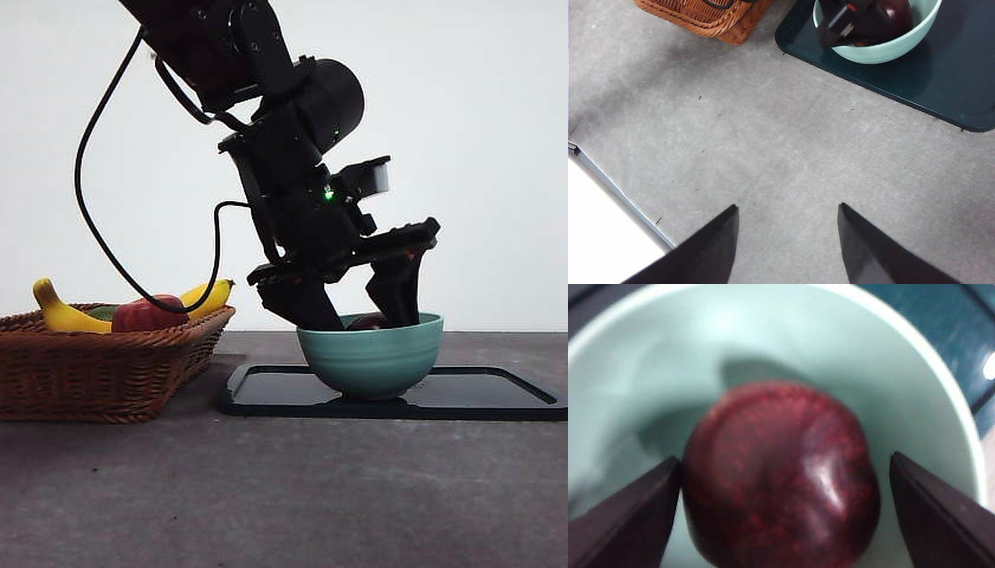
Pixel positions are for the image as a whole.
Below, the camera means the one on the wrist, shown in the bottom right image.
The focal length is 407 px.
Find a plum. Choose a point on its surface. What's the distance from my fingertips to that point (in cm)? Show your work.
Where the fingertips would meet: pixel (790, 466), depth ~ 12.3 cm
Plum: pixel (781, 486), depth ~ 9.4 cm
Ahead = object depth - fingertip depth = 9.4 - 12.3 = -2.9 cm
Right of the fingertips ~ -0.2 cm
Down from the fingertips ~ -0.2 cm
Distance = sqrt(ahead**2 + right**2 + down**2) = sqrt((-2.9)**2 + (-0.2)**2 + (-0.2)**2) = 2.9 cm
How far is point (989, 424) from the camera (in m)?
0.180
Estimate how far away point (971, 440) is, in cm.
12.4
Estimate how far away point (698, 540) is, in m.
0.101
